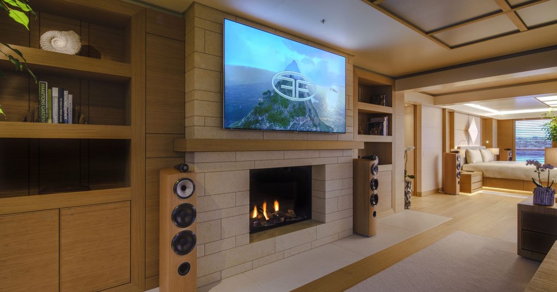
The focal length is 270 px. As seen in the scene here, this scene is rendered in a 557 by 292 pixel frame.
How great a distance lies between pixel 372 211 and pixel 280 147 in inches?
65.8

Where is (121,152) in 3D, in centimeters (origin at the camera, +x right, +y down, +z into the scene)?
(-145, 6, 253)

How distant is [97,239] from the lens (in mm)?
2164

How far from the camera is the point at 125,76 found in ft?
7.48

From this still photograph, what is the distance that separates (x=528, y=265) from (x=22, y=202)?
4.53 metres

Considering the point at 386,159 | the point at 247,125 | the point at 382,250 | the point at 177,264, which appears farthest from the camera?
the point at 386,159

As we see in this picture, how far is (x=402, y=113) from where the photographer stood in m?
5.07

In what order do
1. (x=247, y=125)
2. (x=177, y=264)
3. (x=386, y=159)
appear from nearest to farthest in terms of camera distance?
(x=177, y=264) < (x=247, y=125) < (x=386, y=159)

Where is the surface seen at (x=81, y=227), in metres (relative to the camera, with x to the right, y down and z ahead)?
(-1.51, 0.62, 2.11)

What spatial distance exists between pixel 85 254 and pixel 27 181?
2.38ft

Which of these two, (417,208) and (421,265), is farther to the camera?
(417,208)

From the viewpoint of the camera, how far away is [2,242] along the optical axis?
1.85 metres

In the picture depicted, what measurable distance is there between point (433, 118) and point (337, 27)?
507 cm

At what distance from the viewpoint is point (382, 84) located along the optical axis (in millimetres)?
4840

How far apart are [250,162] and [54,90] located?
5.46 feet

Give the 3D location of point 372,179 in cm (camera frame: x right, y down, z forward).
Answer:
(125, 44, 365)

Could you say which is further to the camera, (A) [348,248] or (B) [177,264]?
(A) [348,248]

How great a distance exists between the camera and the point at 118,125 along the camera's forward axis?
8.23 ft

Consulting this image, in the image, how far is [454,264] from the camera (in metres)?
2.86

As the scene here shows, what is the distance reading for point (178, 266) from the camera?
2.11 metres

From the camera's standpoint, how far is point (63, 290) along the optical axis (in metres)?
2.04

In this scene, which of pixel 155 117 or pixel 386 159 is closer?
pixel 155 117

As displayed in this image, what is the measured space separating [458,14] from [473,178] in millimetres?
5847
